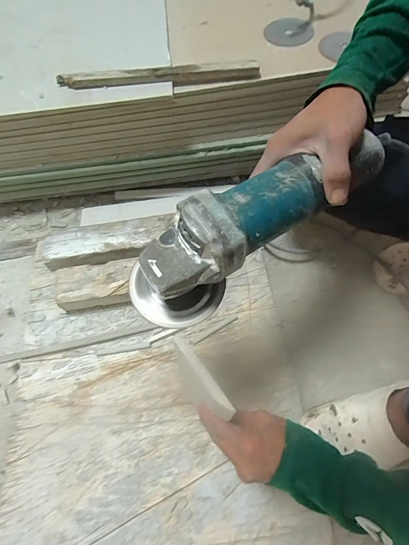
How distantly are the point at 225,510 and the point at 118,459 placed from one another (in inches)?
7.21

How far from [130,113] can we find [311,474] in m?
0.622

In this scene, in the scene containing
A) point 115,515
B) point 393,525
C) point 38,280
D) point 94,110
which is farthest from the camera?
point 38,280

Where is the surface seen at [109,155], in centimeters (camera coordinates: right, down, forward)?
(-20.1, -24.8, 67.5)

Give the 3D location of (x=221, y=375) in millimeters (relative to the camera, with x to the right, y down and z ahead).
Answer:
(31, 184, 568)

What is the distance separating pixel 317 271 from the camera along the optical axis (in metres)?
0.680

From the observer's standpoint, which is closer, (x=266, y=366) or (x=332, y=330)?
(x=266, y=366)

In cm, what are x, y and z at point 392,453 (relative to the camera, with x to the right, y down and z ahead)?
(28.8, 27.8, 49.1)

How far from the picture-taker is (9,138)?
0.618 metres

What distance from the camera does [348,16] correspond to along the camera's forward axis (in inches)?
25.93

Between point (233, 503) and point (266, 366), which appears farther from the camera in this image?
point (266, 366)

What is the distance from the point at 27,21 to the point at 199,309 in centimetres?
79.2

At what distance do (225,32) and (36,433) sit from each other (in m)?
0.838

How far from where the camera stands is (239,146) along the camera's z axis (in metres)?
0.688

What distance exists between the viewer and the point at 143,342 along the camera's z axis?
599 mm

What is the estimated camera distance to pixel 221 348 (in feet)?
1.938

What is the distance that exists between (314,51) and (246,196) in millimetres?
515

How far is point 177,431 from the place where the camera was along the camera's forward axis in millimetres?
531

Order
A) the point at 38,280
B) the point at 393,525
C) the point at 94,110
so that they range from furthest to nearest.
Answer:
the point at 38,280 → the point at 94,110 → the point at 393,525

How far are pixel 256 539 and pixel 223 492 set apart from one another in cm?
7.3

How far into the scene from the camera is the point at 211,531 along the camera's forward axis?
0.471m

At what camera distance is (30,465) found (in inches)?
20.12

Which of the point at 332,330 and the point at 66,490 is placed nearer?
the point at 66,490
